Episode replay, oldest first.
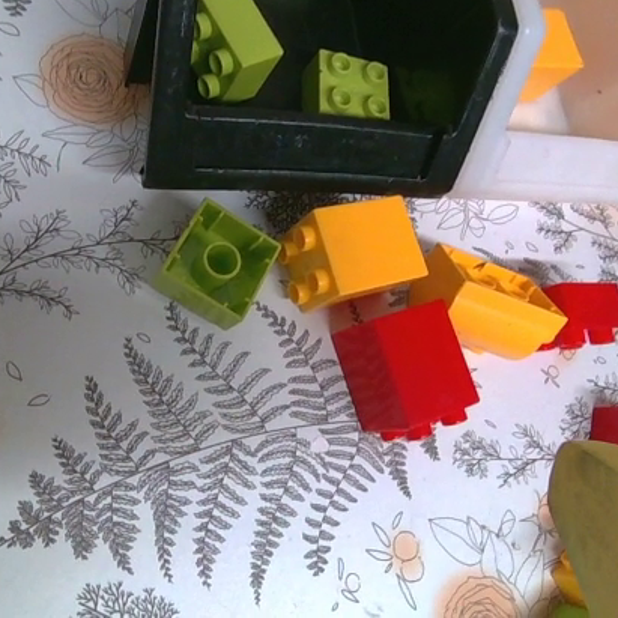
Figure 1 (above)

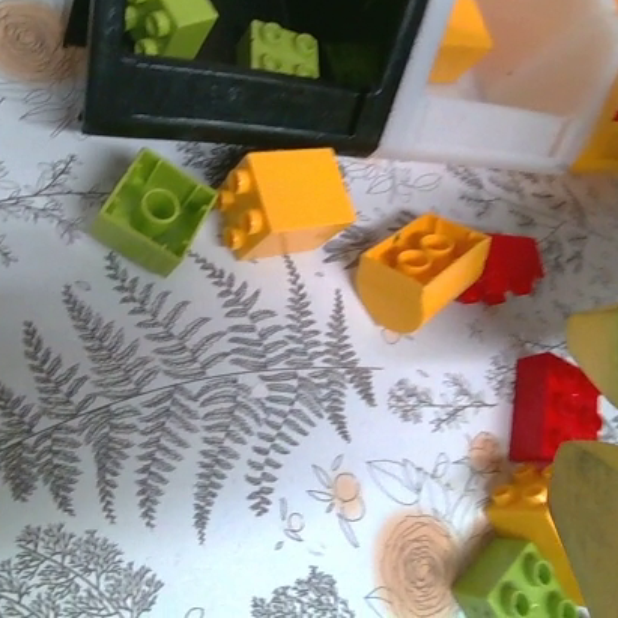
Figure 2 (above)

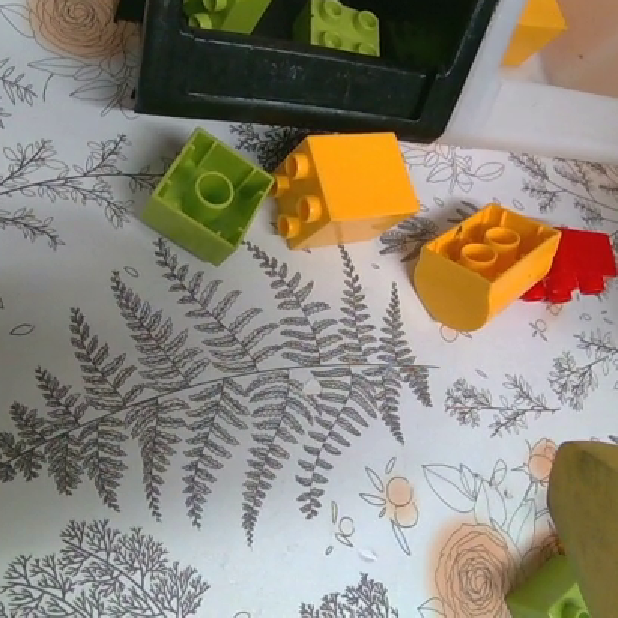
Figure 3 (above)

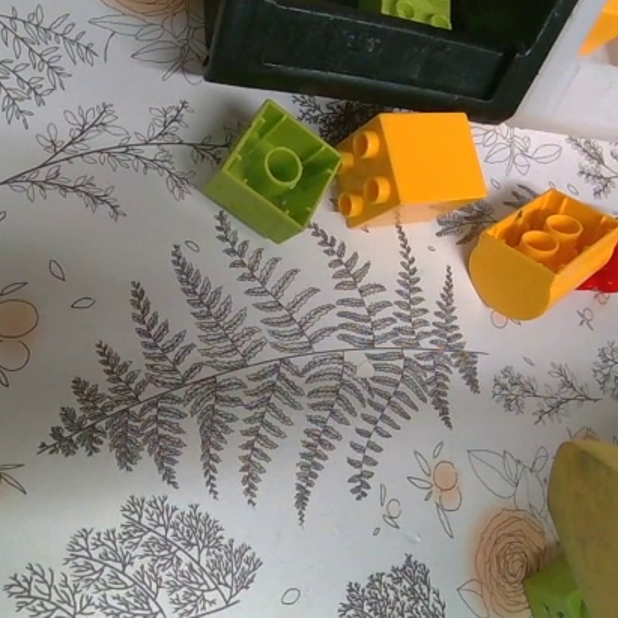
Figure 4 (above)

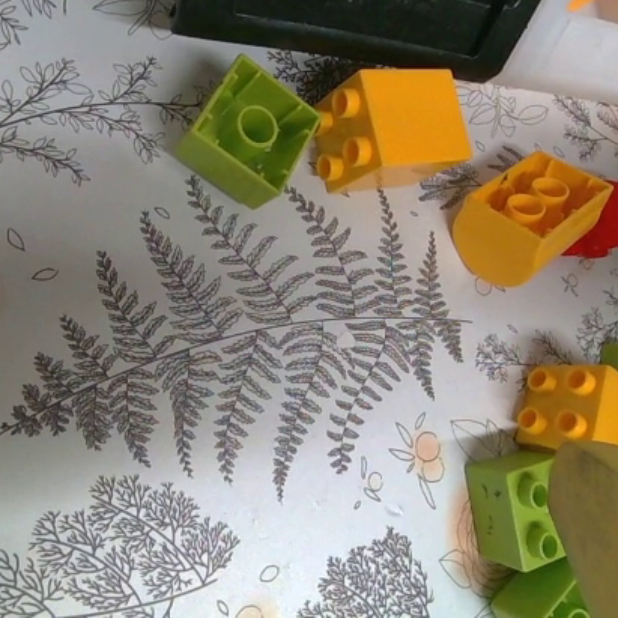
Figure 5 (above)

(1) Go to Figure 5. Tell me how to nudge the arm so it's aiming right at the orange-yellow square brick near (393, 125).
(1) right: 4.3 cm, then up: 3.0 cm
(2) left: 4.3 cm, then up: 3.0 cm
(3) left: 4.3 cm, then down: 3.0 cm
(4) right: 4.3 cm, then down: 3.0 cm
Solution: (1)
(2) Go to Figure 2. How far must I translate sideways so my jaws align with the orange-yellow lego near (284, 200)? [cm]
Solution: Right: 1.1 cm
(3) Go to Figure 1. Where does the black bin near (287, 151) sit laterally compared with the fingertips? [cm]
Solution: Right: 1.2 cm
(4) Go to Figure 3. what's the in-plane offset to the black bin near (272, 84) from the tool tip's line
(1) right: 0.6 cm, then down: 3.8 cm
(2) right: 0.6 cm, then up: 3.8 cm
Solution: (2)
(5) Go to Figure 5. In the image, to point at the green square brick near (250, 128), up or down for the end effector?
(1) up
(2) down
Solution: (1)
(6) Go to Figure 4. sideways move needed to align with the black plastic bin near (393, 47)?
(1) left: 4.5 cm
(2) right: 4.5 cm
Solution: (2)
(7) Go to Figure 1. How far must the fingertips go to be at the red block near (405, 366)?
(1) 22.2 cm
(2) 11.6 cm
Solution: (2)
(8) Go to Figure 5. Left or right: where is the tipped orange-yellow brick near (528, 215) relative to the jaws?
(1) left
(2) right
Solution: (2)
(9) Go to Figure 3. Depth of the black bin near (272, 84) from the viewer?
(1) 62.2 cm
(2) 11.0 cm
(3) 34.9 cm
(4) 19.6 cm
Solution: (4)
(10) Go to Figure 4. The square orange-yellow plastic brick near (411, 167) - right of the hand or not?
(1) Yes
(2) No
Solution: (1)
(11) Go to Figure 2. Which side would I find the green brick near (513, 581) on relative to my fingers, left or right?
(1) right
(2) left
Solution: (1)
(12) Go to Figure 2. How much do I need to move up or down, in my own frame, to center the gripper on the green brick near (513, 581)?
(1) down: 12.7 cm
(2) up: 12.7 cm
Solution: (1)
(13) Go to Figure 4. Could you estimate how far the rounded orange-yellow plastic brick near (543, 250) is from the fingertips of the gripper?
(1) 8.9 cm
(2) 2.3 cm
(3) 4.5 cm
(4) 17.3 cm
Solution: (4)
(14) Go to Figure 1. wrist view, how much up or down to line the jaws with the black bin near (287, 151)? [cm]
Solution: Up: 1.7 cm
